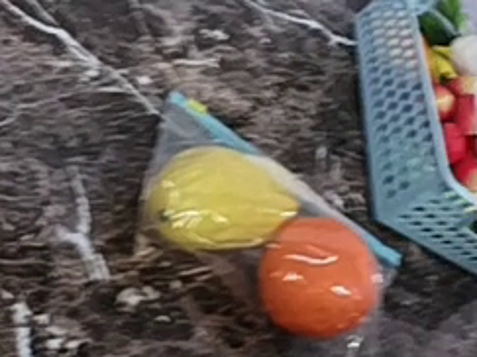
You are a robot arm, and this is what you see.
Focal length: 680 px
Could you tell me the width of the orange ball?
[a] 1 in
[b] 3 in

b

Distance of the pale blue basket from the lens?
[a] 38 in
[b] 21 in

b

